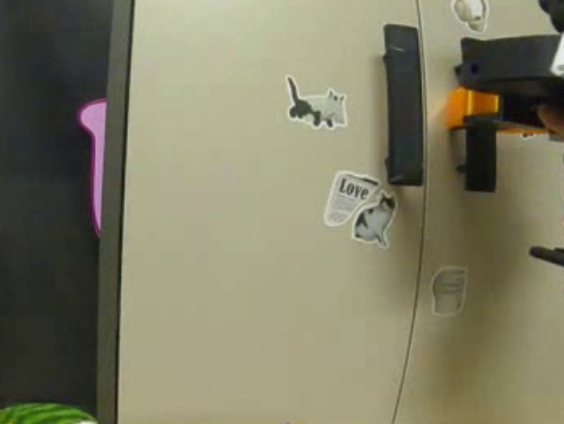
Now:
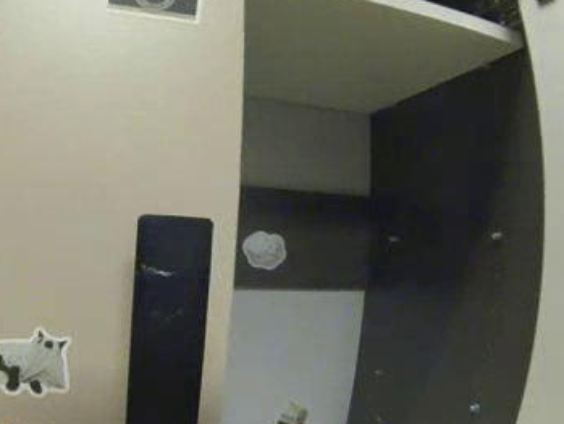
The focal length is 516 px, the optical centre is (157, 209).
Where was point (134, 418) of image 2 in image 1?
[393, 129]
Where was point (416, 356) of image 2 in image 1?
hidden
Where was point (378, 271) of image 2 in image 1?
hidden
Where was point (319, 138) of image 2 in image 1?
hidden
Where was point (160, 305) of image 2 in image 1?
[400, 68]
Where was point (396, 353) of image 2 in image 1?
hidden
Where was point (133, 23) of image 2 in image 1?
out of view
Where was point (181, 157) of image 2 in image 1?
[389, 11]
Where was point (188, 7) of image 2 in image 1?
out of view
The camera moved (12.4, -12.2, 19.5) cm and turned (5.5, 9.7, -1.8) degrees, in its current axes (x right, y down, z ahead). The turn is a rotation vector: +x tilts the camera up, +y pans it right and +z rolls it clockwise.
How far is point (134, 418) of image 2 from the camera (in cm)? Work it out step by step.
Same point in image 1: (393, 129)
Lens distortion: too large to triangulate
Estimated depth ~ 18.9 cm
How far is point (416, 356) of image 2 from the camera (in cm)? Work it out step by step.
Same point in image 1: hidden, so can't triangulate
Estimated depth ~ 43.4 cm
